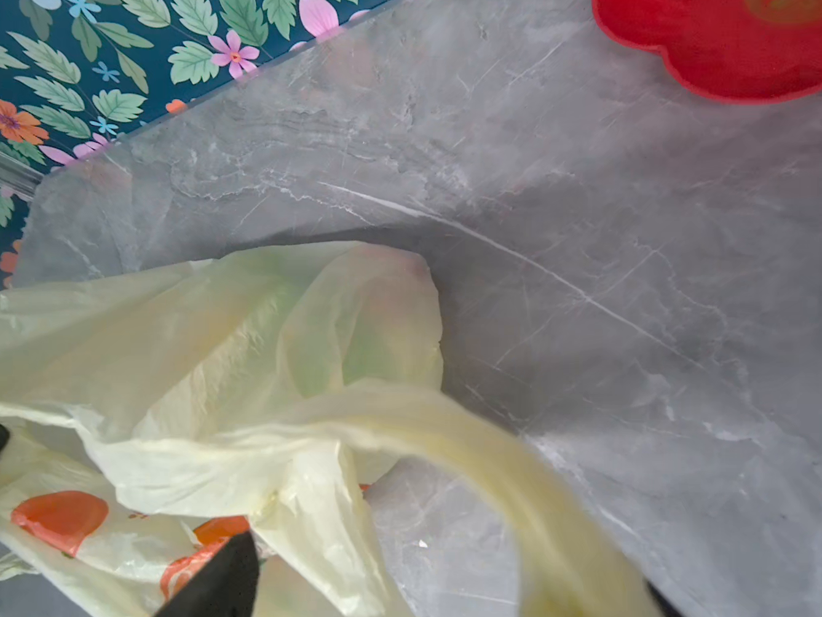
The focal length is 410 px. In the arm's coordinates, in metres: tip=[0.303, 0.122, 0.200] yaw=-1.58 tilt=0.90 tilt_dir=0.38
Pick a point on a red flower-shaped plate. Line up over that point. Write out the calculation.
Red flower-shaped plate: at (786, 24)
Where the gripper would land: (540, 506)
Gap right in the image ≈ 0.186 m
Gap up in the image ≈ 0.274 m
Image right, in the arm's axes = (cos(yaw), sin(yaw)) = (cos(-1.58), sin(-1.58)) = (-0.009, -1.000)
Image up, in the arm's axes = (-sin(yaw), cos(yaw)) = (1.000, -0.009)
Move = gap right × image right + gap up × image up = 0.186 × (-0.009, -1.000) + 0.274 × (1.000, -0.009) = (0.272, -0.188) m
New position = tip + move = (0.303, 0.122) + (0.272, -0.188) = (0.575, -0.066) m
Distance to move = √(0.272² + (-0.188)²) = 0.331 m
Lined up before moving (within 0.02 m)? 0.331 ≥ 0.02, so no
